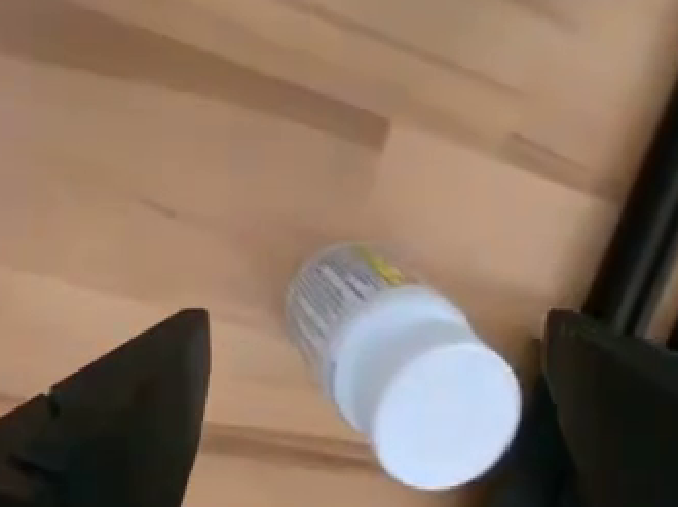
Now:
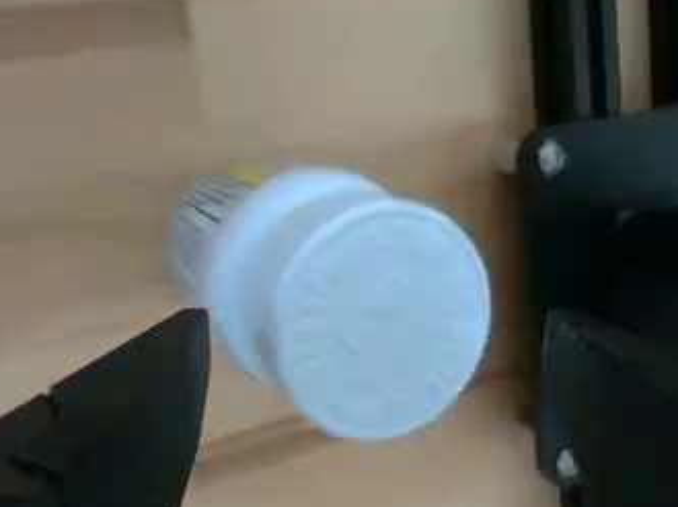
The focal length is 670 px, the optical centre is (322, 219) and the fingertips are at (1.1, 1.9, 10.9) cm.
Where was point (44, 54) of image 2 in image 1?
[281, 115]
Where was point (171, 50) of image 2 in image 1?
[363, 151]
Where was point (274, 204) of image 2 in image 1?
[404, 309]
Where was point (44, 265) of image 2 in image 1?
[207, 253]
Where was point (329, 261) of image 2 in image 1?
[434, 363]
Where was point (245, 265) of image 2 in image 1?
[374, 335]
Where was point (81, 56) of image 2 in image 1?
[303, 127]
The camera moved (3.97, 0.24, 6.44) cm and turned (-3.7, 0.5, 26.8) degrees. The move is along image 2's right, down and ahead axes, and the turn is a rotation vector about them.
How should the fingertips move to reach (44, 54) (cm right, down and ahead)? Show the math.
In image 1: (281, 115)
Lens distortion: small
With the camera's turn undone = (281, 115) rotated by (3.7, -0.5, -26.8) degrees = (222, 103)
Disparity in x = 222 - 44 = 178 px
Pixels from centre = 222 - 322 = -100 px
Depth = (focal length * move right - pixels from centre * move ahead) / disparity = (670 * 3.97 - (-100) * 6.44) / 178 = (2659.9 - (-644)) / 178 = 3303.9 / 178 = 18.6 cm
Right of the camera = (x - centre x) * depth / focal length = (44 - 322) * 18.6 / 670 = -7.7 cm
Down from the camera = (y - centre y) * depth / focal length = (54 - 219) * 18.6 / 670 = -4.6 cm
Offset = (right, down, depth) - fingertips = (-7.7, -4.6, 18.6) - (1.1, 1.9, 10.9) = (-8.8, -6.5, 7.7) cm
If I closed now, would that point be between the fingertips? no
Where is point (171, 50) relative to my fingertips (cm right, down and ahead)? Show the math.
In image 1: (363, 151)
Lens distortion: small
With the camera's turn undone = (363, 151) rotated by (3.7, -0.5, -26.8) degrees = (312, 99)
Disparity in x = 312 - 171 = 141 px
Pixels from centre = 312 - 322 = -10 px
Depth = (focal length * move right - pixels from centre * move ahead) / disparity = (670 * 3.97 - (-10) * 6.44) / 141 = (2659.9 - (-64.4)) / 141 = 2724.3 / 141 = 19.3 cm
Right of the camera = (x - centre x) * depth / focal length = (171 - 322) * 19.3 / 670 = -4.3 cm
Down from the camera = (y - centre y) * depth / focal length = (50 - 219) * 19.3 / 670 = -4.9 cm
Offset = (right, down, depth) - fingertips = (-4.3, -4.9, 19.3) - (1.1, 1.9, 10.9) = (-5.4, -6.8, 8.4) cm
If I closed now, would that point be between the fingertips? no
